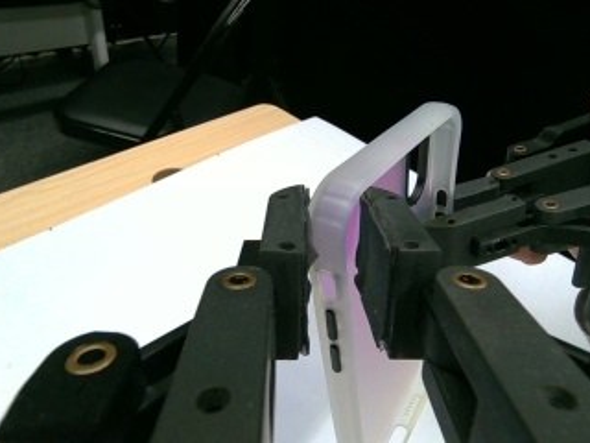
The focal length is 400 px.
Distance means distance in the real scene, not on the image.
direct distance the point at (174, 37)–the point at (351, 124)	1361 mm
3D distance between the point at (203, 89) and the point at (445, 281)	1095 mm
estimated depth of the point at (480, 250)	143 mm
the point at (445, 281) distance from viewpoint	72 mm
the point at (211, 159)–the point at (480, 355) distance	461 mm
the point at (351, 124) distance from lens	1366 mm
